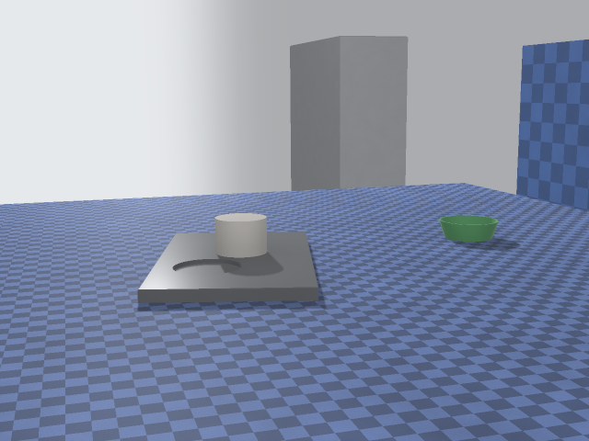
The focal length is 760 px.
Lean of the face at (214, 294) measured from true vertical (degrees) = 1
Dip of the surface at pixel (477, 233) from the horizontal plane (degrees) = 71
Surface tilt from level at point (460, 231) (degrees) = 72
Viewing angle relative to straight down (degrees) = 80
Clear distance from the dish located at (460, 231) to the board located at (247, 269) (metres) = 0.121
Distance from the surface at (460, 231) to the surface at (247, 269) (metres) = 0.222
